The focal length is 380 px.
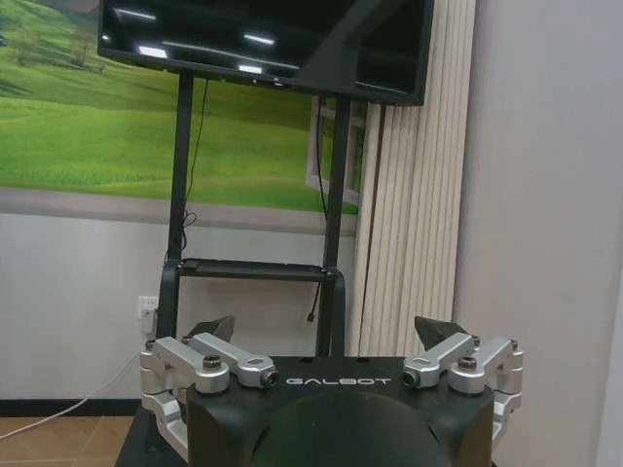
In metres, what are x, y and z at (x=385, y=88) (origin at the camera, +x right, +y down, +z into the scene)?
(0.249, -0.466, 1.191)

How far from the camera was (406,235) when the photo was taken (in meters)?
1.341

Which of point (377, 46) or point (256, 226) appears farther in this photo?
point (256, 226)

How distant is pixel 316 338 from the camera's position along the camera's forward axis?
145.7cm

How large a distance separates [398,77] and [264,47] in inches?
16.81

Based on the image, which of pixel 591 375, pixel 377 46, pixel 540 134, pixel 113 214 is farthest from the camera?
pixel 113 214

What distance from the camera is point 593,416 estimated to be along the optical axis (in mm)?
882

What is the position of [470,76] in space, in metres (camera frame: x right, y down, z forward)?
(0.597, -0.583, 1.377)

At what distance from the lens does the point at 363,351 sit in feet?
4.367

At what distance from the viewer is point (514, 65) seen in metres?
1.182

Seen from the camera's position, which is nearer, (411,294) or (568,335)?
(568,335)

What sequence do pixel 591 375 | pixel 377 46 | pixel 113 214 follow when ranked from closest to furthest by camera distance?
pixel 591 375
pixel 377 46
pixel 113 214

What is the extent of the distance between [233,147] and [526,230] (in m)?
0.978

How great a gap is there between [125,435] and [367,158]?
1.224 m

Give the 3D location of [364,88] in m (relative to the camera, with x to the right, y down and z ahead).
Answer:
(0.179, -0.460, 1.176)

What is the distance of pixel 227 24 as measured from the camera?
3.507 feet

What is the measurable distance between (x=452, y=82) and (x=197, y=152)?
0.923 m

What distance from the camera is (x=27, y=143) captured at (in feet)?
4.019

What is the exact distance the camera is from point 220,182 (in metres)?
1.347

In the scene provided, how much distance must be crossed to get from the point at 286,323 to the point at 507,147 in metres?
0.965

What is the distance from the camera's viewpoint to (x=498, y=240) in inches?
47.70

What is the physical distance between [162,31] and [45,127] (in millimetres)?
538

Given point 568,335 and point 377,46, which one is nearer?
point 568,335
